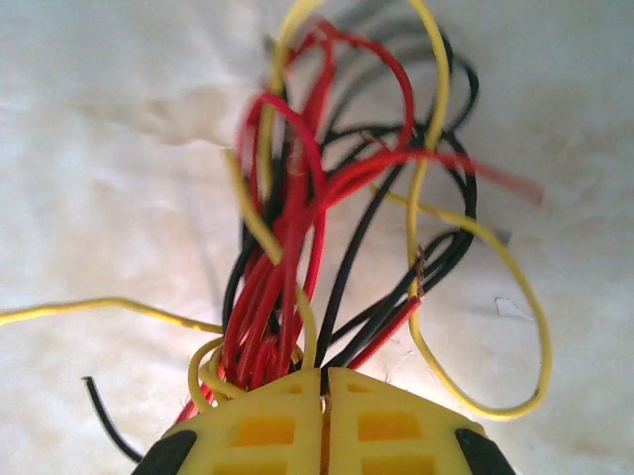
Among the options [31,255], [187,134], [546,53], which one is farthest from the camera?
[31,255]

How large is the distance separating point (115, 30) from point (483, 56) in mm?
163

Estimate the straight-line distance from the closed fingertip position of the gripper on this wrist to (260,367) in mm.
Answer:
20

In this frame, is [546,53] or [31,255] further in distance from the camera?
[31,255]

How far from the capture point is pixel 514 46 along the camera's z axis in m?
0.149

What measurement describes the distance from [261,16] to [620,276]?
7.10 inches

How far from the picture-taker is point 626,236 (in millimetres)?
148

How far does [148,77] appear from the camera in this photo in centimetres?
17.8

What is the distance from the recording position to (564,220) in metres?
0.152

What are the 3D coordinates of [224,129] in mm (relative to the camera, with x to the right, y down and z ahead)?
(-41, -50, 173)

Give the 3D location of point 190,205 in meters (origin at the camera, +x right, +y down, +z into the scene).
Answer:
(-0.058, -0.017, 0.180)

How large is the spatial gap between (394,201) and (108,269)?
142mm

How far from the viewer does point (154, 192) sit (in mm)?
183

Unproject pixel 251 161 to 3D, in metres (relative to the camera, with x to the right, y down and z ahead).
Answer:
(-0.021, -0.025, 0.123)

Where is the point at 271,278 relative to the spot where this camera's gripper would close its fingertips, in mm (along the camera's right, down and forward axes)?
(-13, -25, 11)

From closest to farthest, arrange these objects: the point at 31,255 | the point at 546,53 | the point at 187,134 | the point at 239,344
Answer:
the point at 239,344, the point at 546,53, the point at 187,134, the point at 31,255

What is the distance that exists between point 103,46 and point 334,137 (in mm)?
120

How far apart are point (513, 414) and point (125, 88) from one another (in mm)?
224

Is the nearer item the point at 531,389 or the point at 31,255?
the point at 531,389

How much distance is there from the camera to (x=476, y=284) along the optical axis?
0.525 feet

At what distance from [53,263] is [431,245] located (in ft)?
0.608

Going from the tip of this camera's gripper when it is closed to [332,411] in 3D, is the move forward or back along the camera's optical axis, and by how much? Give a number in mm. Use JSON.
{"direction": "back", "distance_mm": 24}

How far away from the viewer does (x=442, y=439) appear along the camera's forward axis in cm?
6.1

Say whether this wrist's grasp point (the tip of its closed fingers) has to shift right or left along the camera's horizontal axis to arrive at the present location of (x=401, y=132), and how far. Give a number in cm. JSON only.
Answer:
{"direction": "right", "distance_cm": 2.9}

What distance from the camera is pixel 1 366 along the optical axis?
20.9 centimetres

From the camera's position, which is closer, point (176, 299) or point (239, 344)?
point (239, 344)

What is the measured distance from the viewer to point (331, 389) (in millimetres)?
78
